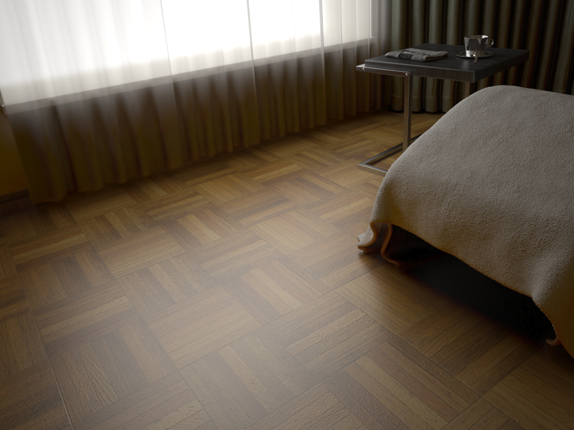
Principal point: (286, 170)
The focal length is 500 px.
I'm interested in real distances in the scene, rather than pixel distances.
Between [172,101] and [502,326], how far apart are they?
5.55 ft

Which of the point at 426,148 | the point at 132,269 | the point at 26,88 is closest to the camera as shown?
the point at 426,148

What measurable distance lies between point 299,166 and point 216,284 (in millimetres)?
1005

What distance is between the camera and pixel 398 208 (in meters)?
1.47

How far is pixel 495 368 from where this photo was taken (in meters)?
1.20

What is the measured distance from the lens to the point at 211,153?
2.56m

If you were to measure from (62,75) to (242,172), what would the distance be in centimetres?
91

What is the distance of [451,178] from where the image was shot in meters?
1.35

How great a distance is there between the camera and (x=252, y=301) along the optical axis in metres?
1.50

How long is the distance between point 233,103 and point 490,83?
1.62 metres

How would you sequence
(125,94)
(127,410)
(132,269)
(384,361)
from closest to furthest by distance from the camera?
(127,410) < (384,361) < (132,269) < (125,94)

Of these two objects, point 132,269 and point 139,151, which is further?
point 139,151

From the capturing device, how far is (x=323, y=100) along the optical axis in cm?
288

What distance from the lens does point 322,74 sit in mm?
2825

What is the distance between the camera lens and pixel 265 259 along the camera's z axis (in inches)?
67.2

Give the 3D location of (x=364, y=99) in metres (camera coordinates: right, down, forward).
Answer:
(0.48, -0.44, 3.10)

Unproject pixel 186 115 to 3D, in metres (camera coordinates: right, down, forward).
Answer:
(-0.50, -0.27, 2.44)

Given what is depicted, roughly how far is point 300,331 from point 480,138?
2.46 ft

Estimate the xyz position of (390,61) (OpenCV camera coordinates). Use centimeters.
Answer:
(45, -47, 212)

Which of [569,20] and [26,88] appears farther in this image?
[569,20]

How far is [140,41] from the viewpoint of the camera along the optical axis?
7.33 feet

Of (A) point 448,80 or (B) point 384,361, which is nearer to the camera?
(B) point 384,361

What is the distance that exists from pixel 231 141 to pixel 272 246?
94 cm
